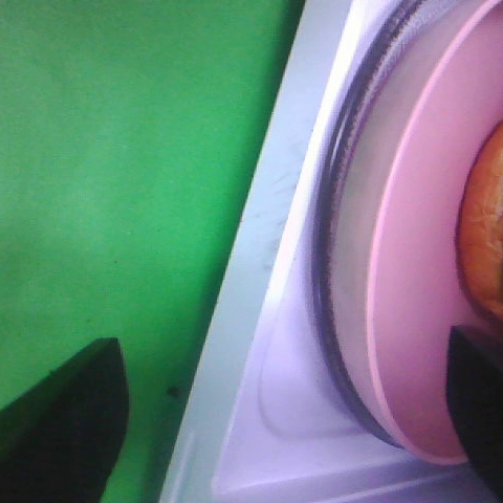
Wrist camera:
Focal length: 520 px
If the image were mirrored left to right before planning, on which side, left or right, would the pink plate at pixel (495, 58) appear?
left
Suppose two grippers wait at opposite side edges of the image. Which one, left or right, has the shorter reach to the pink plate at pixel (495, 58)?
right
